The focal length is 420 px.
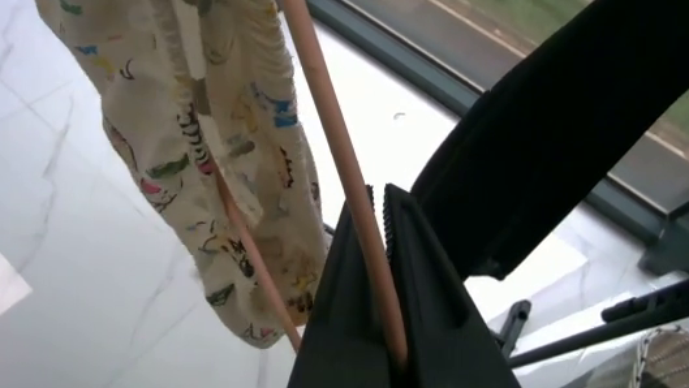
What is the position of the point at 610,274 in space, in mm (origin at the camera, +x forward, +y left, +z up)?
(1196, -765, -231)

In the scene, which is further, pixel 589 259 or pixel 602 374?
pixel 589 259

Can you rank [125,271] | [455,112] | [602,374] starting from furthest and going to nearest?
[455,112], [125,271], [602,374]

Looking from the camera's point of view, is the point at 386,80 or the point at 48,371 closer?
the point at 48,371

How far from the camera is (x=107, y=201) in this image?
1077 mm

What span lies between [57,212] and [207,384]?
58.0 cm

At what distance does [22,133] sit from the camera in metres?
1.111

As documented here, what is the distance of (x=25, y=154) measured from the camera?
3.590ft

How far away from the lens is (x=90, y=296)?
0.964 metres

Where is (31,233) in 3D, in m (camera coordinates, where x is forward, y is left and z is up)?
(1.013, 0.769, -0.097)

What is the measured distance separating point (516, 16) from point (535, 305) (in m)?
0.770

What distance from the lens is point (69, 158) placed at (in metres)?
1.109

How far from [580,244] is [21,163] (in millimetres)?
1565

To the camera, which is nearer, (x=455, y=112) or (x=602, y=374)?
(x=602, y=374)

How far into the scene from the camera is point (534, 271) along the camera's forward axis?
1162 millimetres

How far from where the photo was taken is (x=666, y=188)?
3.975ft

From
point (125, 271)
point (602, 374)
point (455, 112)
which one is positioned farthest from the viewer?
point (455, 112)

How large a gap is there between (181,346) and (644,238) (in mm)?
1334

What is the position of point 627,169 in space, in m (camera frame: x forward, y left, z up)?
(1.224, -0.826, 0.070)

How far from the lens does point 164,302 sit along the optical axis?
98.7 centimetres

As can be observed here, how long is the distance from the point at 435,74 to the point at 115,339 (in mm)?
1185

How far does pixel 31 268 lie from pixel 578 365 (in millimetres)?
1365

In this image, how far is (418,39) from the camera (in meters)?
1.388
